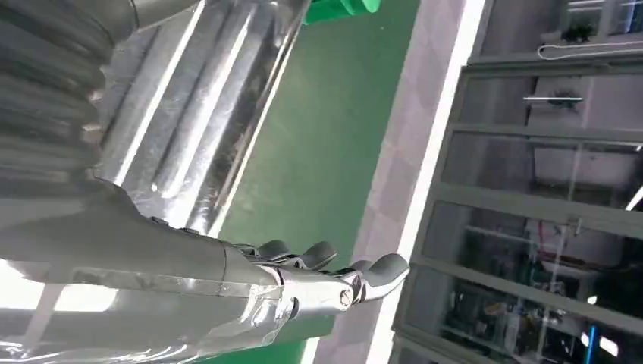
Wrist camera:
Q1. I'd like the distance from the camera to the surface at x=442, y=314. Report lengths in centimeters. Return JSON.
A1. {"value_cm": 254.3}

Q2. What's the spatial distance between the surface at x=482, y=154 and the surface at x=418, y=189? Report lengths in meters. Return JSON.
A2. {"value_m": 0.618}

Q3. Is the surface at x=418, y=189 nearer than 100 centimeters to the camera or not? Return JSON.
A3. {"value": false}

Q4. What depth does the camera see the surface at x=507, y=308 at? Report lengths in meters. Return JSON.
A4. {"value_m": 2.316}

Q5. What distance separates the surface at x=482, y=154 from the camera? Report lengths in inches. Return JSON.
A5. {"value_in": 104.5}

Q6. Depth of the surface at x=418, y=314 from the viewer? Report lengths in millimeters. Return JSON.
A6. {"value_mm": 2611}

